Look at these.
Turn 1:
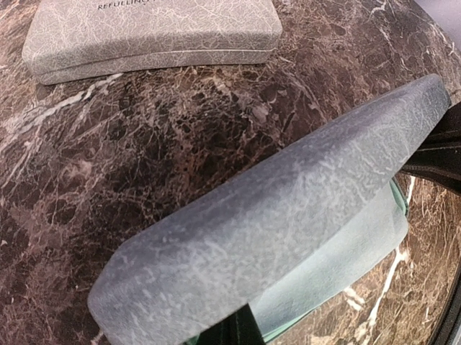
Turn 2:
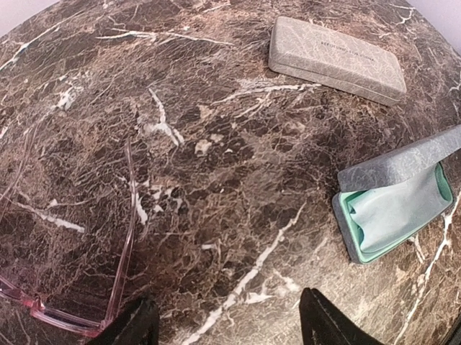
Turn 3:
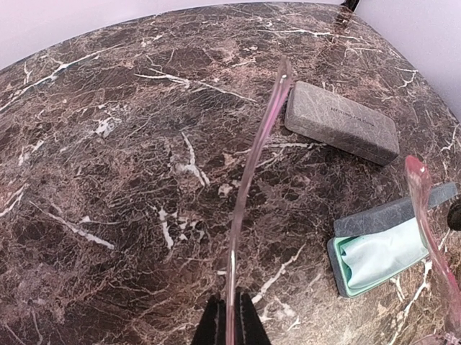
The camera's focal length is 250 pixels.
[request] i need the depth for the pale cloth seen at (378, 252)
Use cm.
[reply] The depth is 23.1 centimeters.
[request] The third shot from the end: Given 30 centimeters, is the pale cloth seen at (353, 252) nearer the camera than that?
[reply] yep
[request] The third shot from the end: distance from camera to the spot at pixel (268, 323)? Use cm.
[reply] Roughly 11.6 centimeters.
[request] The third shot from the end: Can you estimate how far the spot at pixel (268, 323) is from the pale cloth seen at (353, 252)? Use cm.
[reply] approx 6.6 centimeters
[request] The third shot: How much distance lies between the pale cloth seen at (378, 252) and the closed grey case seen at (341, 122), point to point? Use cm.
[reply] Just about 15.8 centimeters.
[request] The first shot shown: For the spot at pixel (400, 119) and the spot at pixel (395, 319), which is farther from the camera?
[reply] The spot at pixel (395, 319).
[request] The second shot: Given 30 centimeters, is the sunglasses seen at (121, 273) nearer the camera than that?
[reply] yep
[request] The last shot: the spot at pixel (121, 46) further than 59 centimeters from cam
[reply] nope
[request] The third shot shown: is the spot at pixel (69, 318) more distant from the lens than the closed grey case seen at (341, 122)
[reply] nope
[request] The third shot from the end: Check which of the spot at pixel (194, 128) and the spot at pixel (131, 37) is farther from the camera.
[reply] The spot at pixel (194, 128) is the more distant one.
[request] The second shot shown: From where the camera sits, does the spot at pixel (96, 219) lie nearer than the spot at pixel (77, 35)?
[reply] yep
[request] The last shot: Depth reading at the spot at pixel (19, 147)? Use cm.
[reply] That's 23.7 centimeters.
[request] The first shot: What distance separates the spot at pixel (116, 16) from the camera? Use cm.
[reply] Maybe 11.1 centimeters.
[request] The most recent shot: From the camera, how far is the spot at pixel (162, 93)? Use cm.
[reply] It's about 29.9 centimeters away.
